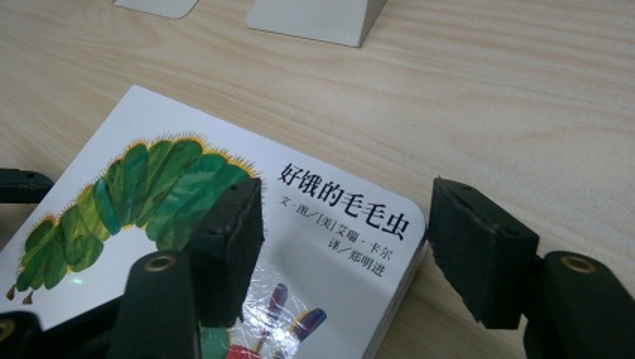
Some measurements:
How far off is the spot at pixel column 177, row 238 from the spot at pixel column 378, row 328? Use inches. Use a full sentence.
In the real scene, the spot at pixel column 378, row 328 and the spot at pixel column 177, row 238 are separated by 3.4 in, point to point.

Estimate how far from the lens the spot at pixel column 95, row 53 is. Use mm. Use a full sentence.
The camera is separated from the spot at pixel column 95, row 53 by 243 mm.

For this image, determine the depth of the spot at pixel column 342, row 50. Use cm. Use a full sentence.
The range from the camera to the spot at pixel column 342, row 50 is 17.0 cm.

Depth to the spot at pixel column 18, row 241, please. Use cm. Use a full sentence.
The estimated depth of the spot at pixel column 18, row 241 from the camera is 17.3 cm.

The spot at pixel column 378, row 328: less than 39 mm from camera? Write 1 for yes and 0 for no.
0

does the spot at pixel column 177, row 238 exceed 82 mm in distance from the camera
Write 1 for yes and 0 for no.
1

